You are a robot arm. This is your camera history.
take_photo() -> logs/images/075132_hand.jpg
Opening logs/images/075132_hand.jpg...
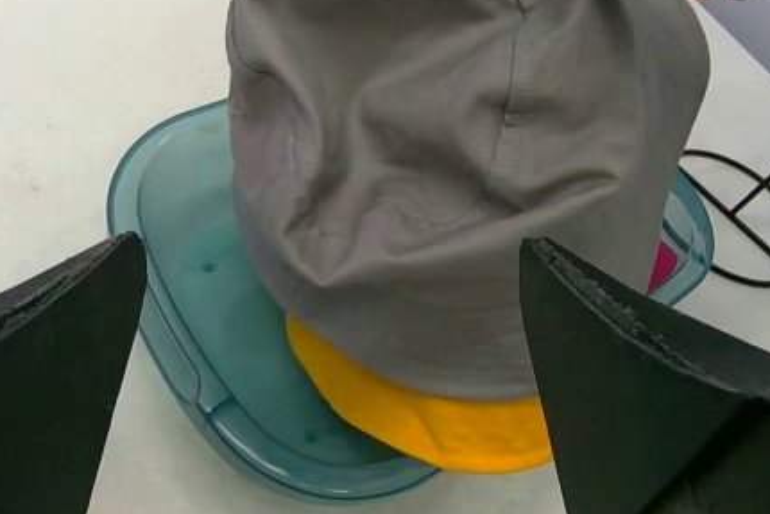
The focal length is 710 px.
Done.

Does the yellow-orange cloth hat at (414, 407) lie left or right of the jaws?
right
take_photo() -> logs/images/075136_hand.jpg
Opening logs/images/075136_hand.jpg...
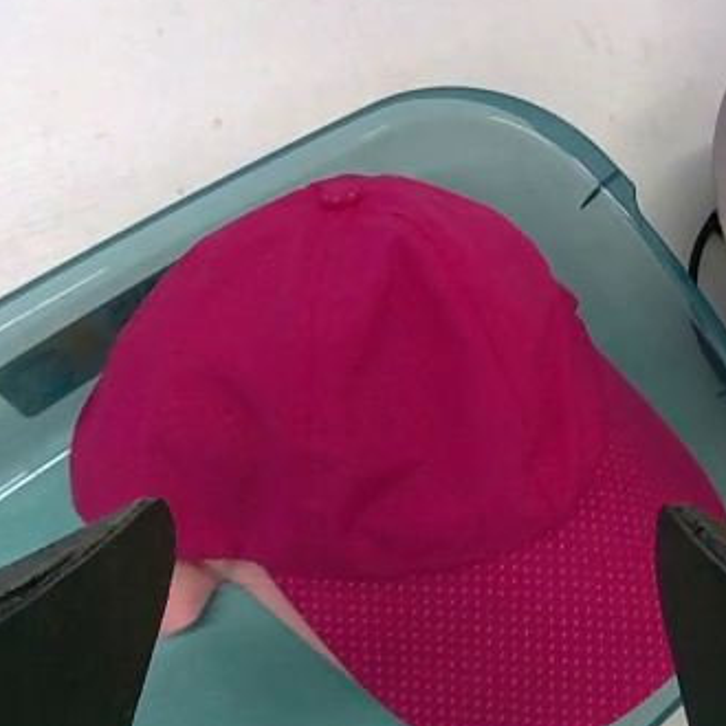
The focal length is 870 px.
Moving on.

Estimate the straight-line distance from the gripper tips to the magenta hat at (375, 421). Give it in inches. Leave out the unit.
5.2
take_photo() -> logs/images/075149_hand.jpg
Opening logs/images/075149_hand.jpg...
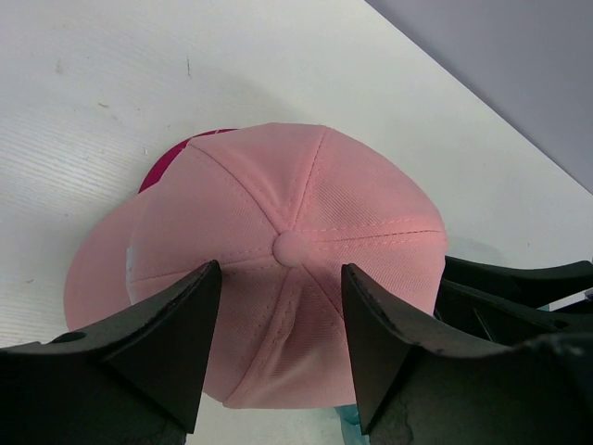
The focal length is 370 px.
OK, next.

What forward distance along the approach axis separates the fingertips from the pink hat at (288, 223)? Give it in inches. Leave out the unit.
0.7
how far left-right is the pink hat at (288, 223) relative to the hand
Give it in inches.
right: 0.1
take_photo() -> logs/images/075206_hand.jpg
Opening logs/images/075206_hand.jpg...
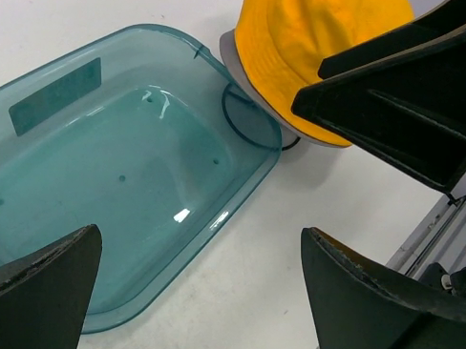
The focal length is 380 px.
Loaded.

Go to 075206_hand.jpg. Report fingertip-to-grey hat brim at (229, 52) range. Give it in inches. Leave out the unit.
14.3
